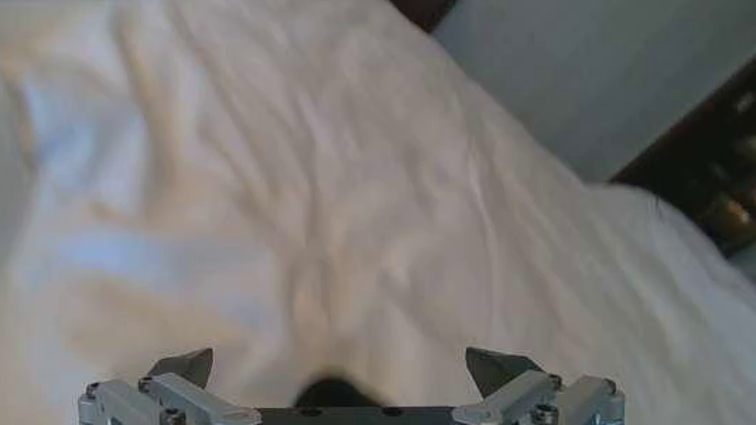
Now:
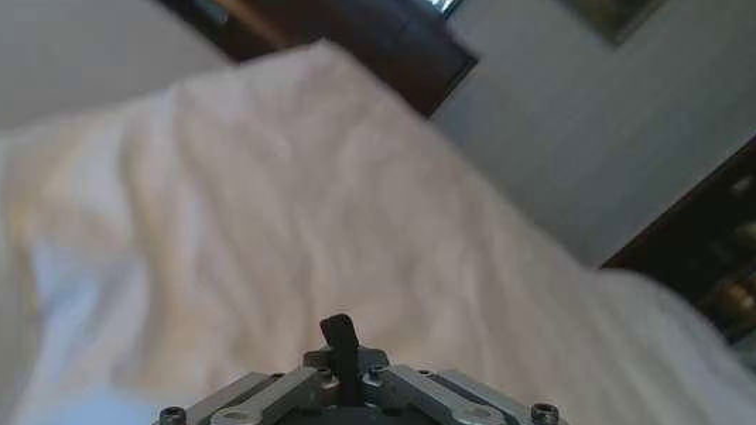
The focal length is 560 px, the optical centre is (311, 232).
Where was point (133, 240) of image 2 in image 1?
[131, 97]
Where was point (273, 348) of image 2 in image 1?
[280, 209]
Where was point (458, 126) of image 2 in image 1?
[459, 41]
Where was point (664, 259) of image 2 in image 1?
[663, 180]
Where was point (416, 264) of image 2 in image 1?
[419, 156]
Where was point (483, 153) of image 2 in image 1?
[483, 75]
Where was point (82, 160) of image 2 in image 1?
[72, 26]
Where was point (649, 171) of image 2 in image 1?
[652, 91]
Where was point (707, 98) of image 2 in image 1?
[716, 11]
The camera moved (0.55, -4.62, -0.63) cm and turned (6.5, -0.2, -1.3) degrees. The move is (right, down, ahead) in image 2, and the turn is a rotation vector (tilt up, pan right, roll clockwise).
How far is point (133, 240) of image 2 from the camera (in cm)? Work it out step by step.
In image 1: (131, 97)
Lens distortion: small
With the camera's turn undone = (131, 97) rotated by (-6.5, 0.2, 1.3) degrees = (139, 159)
Parallax in y = 159 − 240 = -81 px
Pixels from centre = 159 − 232 = -73 px
Depth = (focal length × move down − pixels from centre × move ahead) / parallax = (560 × (-4.62) − (-73) × (-0.63)) / (-81) = (-2587.2 − 45.99) / (-81) = -2633.19 / (-81) = 32.5 cm
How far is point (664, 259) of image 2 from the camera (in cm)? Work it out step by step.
In image 1: (663, 180)
Lens distortion: small
With the camera's turn undone = (663, 180) rotated by (-6.5, 0.2, 1.3) degrees = (665, 252)
Parallax in y = 252 − 259 = -7 px, too small to triangulate
Estimated depth ≈ 333.7 cm
